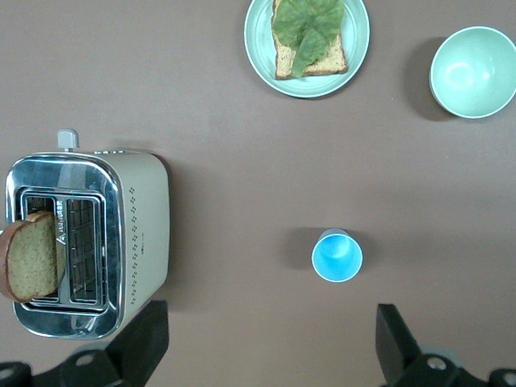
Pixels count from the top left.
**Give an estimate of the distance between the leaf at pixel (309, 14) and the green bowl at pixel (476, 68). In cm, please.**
about 28.3 centimeters

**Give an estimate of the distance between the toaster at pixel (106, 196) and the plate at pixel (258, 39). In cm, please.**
about 33.7 centimeters

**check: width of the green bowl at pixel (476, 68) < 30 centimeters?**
yep

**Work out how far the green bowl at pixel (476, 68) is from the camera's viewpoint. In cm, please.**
about 56.8 centimeters

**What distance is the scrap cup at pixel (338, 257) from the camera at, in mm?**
about 606 millimeters

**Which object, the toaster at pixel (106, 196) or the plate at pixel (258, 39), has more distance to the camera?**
the plate

